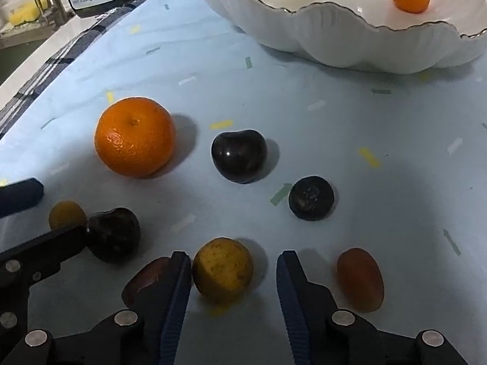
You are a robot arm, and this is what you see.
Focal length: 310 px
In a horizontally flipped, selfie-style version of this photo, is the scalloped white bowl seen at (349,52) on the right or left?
left

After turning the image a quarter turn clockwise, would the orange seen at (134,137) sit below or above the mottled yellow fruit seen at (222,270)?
above

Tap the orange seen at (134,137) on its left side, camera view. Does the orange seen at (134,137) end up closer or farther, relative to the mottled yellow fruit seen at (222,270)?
closer

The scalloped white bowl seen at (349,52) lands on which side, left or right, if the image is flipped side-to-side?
left

